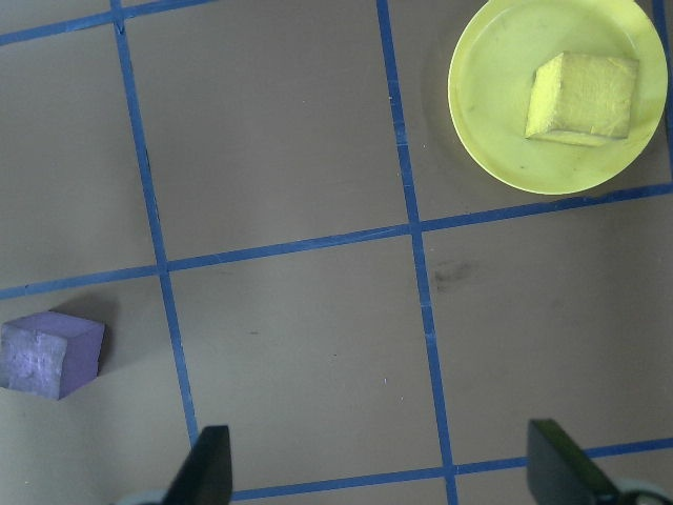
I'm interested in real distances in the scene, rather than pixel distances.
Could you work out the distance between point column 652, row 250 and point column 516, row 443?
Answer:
My estimate is 8.7 inches.
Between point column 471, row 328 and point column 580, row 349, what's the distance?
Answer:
About 4.1 inches apart.
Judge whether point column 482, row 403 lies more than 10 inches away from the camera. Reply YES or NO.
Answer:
YES
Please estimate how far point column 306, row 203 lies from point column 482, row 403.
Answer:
My estimate is 10.1 inches.
